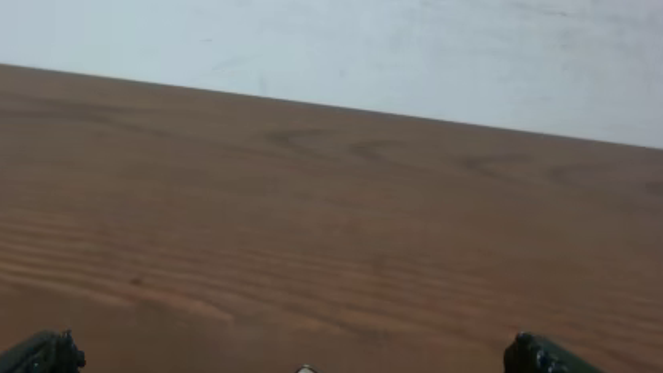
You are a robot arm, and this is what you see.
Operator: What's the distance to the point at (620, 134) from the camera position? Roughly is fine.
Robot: About 26 in.
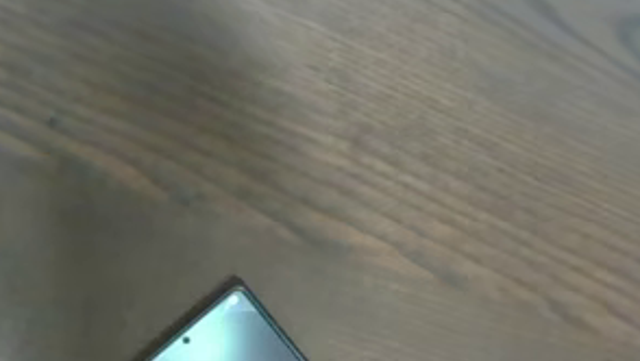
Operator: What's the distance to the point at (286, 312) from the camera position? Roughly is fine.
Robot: About 15 in.
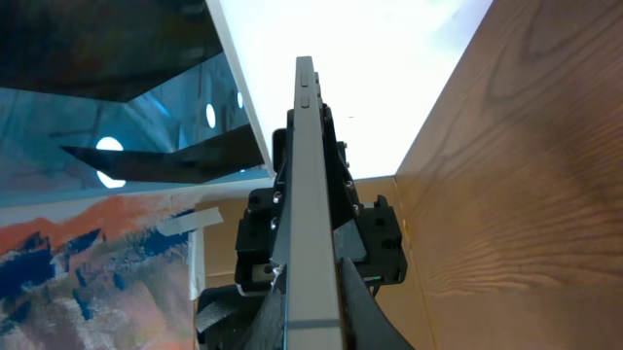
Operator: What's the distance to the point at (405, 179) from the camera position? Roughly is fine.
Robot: About 34 in.
